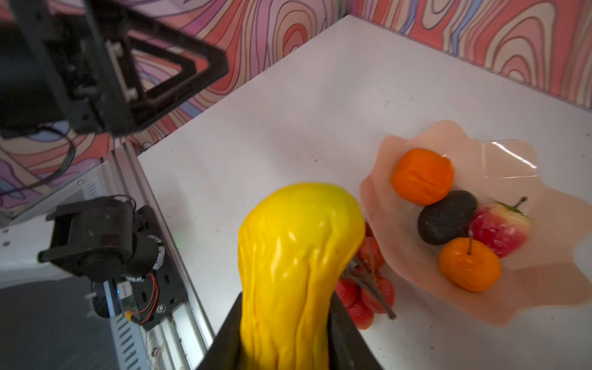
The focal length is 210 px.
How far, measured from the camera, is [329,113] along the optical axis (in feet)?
1.524

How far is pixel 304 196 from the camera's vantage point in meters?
0.071

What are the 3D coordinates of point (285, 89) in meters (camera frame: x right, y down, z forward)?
(0.001, -0.224, 0.527)

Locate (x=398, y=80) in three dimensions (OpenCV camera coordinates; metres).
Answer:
(0.264, -0.225, 0.479)

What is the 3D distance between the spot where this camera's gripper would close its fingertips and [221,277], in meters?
0.281

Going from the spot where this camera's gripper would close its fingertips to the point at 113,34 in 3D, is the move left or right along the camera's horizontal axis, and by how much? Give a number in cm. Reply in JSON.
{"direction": "left", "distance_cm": 9.1}

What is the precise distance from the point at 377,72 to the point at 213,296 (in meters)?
0.566

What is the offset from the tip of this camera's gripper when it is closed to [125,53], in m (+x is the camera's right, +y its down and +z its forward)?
(-0.089, -0.120, 0.023)

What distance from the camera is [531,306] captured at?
220 millimetres

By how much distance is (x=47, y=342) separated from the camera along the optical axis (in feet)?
1.092

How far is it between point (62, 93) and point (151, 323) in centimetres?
32.4

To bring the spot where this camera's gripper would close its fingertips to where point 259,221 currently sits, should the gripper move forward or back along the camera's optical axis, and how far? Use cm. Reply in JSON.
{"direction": "back", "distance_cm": 2.4}

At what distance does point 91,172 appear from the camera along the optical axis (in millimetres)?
512

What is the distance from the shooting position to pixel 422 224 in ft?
0.946

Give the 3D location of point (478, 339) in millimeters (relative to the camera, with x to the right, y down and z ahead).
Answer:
(238, 178, 254)

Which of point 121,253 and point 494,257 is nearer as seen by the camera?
point 494,257

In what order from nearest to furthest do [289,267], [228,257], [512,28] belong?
[289,267]
[228,257]
[512,28]

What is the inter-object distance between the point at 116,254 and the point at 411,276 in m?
0.366

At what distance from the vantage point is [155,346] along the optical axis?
307mm

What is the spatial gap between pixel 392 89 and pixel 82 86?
520 millimetres

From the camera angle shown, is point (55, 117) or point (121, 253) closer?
point (55, 117)

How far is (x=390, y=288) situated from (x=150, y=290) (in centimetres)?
35.6

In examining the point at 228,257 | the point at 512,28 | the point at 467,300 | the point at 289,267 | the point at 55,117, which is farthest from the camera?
the point at 512,28

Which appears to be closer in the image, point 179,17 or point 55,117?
point 55,117

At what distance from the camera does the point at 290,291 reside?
63mm

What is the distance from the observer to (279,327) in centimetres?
6.3
